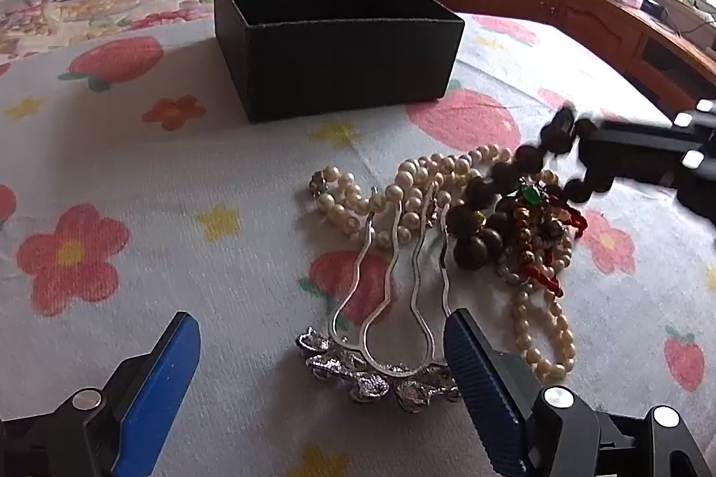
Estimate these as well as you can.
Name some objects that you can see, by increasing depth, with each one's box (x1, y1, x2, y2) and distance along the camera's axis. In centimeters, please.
1. silver hair comb: [297, 184, 460, 413]; 12.6 cm
2. pearl necklace: [309, 145, 585, 383]; 15.6 cm

